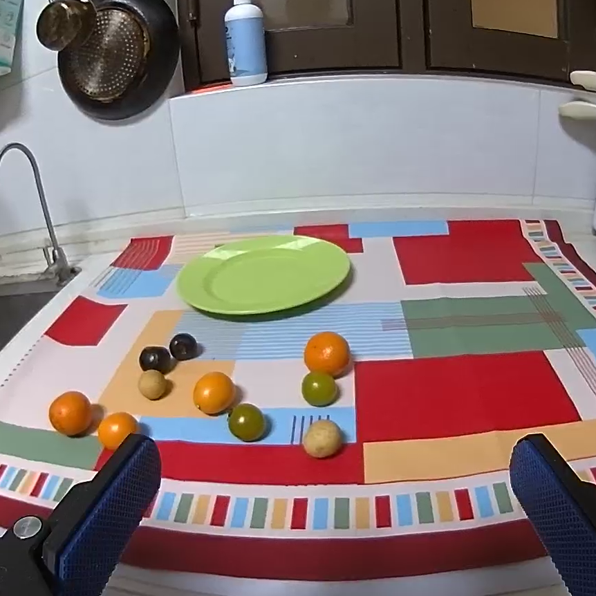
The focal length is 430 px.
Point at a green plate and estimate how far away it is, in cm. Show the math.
Position in the image: (258, 275)
Edges: (177, 288), (349, 261)
Apparent span = √((349 − 177)² + (288 − 261)²) = 174 px
Real span ≈ 21.7 cm
Distance from the camera = focal length × real span ÷ apparent span = 430 × 21.7 ÷ 174 = 53.6 cm
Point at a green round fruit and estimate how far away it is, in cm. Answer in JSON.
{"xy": [319, 388], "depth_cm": 33.4}
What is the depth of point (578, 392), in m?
0.329
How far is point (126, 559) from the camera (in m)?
0.216
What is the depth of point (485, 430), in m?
0.306
